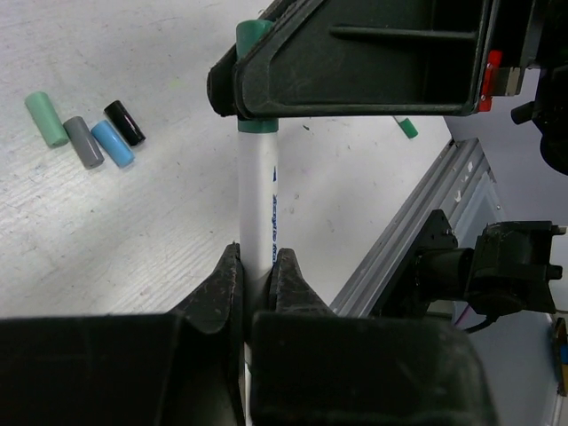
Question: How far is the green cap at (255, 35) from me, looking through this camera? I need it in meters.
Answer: Close to 0.095 meters.

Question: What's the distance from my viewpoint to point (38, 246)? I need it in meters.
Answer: Close to 0.206 meters.

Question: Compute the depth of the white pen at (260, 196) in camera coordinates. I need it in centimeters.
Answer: Looks like 10.6 centimeters.

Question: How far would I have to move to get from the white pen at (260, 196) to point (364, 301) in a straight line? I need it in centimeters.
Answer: Around 30.2 centimeters, point to point.

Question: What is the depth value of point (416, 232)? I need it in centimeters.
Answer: About 44.6 centimeters from the camera.

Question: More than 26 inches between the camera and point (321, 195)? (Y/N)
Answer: N

